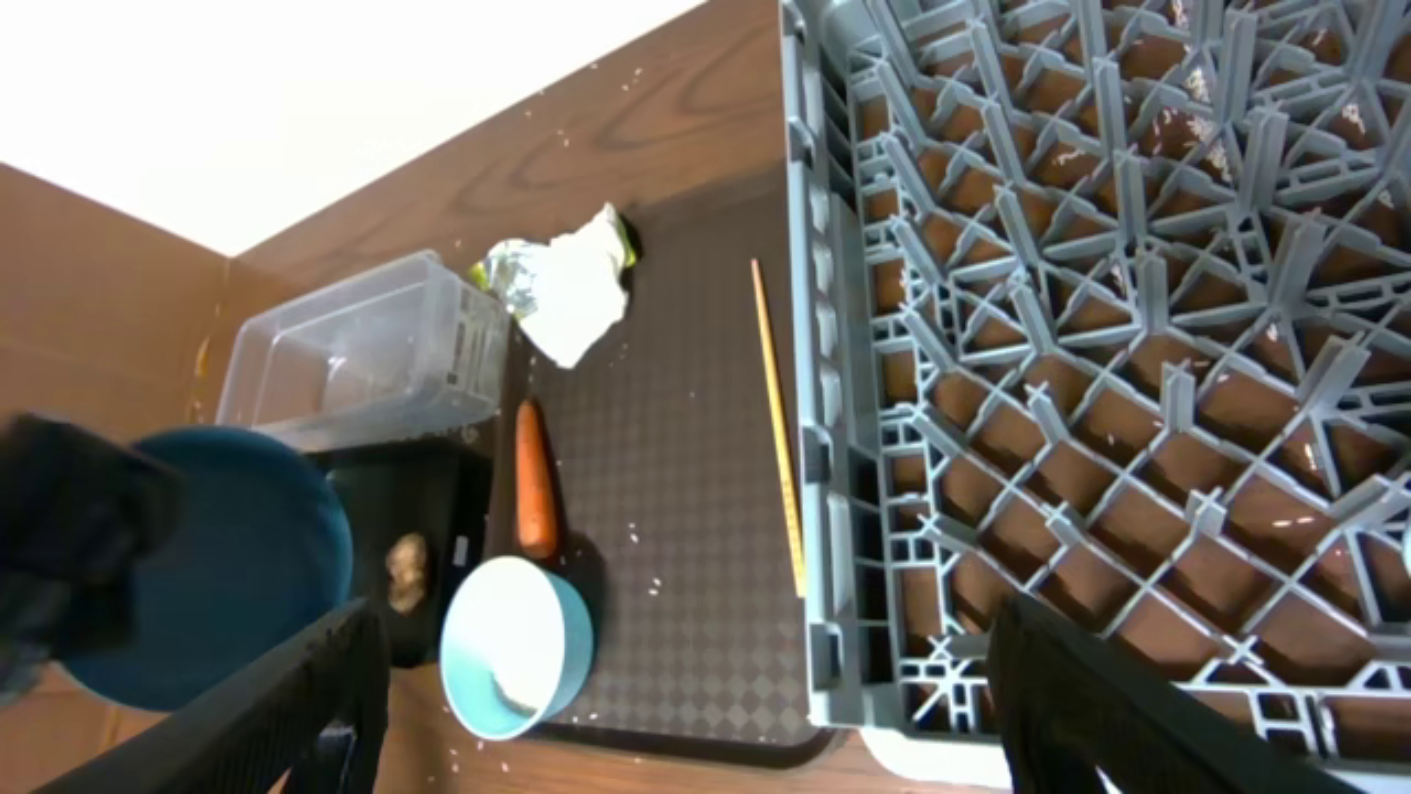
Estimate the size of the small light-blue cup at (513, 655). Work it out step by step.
Real size: about 12.3 cm
Edge pixels: (486, 737), (542, 569)
Size in the image = sqrt((542 - 486)^2 + (737 - 569)^2) = 177 px
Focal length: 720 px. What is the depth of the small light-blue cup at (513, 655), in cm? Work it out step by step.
Distance from the camera = focal length * real size / size in the image = 720 * 12.3 / 177 = 50.0 cm
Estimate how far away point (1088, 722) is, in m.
0.072
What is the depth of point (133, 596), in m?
0.400
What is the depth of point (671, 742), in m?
0.455
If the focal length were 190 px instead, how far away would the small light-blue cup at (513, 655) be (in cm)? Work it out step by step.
Distance from the camera = focal length * real size / size in the image = 190 * 12.3 / 177 = 13.2 cm
